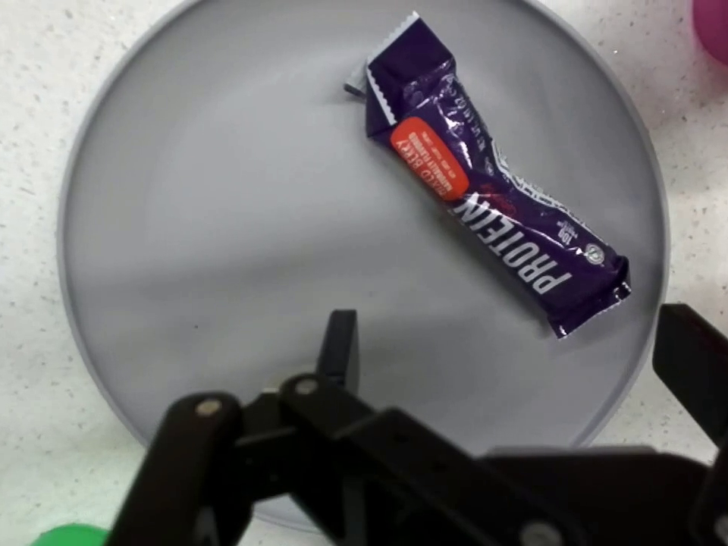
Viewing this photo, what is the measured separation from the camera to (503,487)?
0.251 feet

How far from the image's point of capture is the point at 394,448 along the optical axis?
0.287 ft

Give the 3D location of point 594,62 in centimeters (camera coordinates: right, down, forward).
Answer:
(9.1, -8.3, 21.2)

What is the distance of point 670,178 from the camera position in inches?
9.45

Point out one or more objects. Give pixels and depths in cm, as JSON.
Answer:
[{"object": "grey plate", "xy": [216, 249], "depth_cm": 25.6}, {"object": "purple protein bar wrapper", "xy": [497, 198], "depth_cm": 21.7}]

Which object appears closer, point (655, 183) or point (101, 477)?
point (655, 183)

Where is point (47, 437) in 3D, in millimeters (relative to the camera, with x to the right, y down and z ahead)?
(-158, 83, 292)

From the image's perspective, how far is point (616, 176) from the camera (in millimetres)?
231

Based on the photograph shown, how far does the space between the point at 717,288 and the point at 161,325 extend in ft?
0.865

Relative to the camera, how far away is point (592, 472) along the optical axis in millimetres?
86

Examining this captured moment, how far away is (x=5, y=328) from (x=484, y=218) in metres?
0.229

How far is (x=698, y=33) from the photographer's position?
0.221 metres

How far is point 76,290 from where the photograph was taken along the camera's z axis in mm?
255

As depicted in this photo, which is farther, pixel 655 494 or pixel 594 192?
pixel 594 192

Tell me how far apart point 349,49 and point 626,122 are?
11.8 centimetres

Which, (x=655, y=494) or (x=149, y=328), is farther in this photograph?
(x=149, y=328)

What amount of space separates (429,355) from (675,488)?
0.185m

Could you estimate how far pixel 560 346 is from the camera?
259mm
